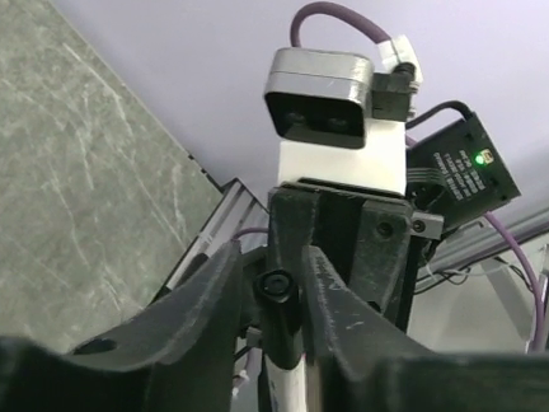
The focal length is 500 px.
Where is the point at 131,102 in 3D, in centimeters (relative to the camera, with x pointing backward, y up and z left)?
(-72.8, 15.1, 20.8)

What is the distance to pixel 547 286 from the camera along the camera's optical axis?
0.594 m

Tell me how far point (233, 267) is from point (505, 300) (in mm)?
762

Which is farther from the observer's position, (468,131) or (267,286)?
(468,131)

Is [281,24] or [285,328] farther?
[281,24]

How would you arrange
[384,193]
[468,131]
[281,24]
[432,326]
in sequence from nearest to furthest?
[384,193]
[468,131]
[281,24]
[432,326]

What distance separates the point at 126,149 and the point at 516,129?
1.806 feet

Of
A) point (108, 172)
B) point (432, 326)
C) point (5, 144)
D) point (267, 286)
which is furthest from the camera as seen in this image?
point (432, 326)

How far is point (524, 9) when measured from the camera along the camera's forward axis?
612 millimetres

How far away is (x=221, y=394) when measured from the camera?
12.0 centimetres

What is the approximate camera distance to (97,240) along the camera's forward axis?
56.7 cm

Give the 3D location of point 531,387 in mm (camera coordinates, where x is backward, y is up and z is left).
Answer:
(-32, -12, -17)

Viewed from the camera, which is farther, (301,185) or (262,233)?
(262,233)

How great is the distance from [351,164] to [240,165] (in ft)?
1.999

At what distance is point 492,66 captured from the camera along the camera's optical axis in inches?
25.95

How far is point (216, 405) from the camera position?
0.112 metres

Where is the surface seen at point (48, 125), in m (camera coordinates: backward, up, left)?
(-0.593, 0.096, 0.266)

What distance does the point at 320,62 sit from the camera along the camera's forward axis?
195 millimetres

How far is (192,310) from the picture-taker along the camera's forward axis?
93mm

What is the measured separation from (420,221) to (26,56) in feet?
1.896

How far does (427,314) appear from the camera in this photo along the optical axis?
3.255 ft

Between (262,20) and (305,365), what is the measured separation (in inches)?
24.66

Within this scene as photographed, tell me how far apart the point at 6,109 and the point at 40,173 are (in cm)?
8.3
